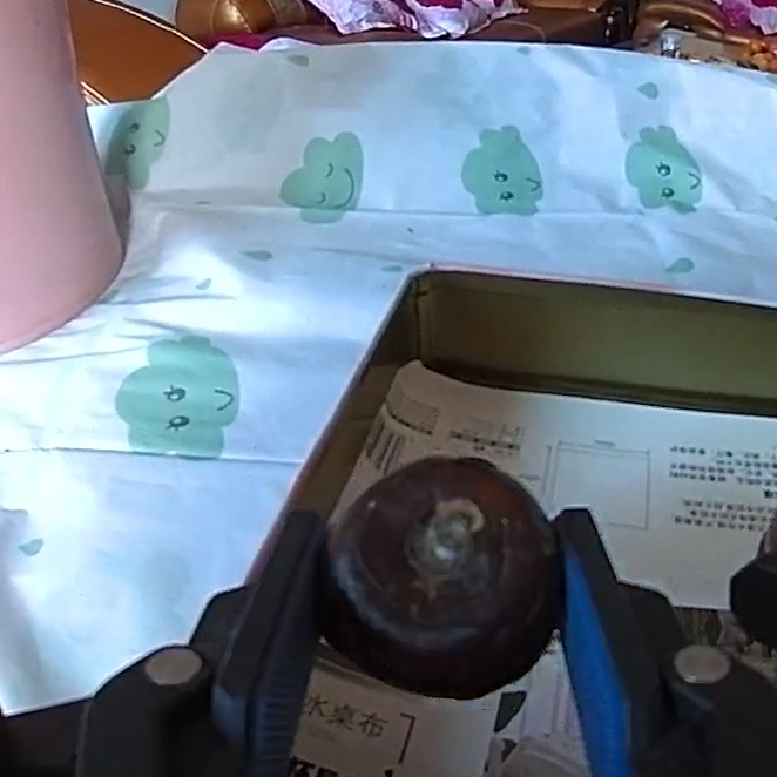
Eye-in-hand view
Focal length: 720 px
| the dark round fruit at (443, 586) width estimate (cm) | 3.5 |
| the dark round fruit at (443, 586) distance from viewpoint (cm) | 10.0 |
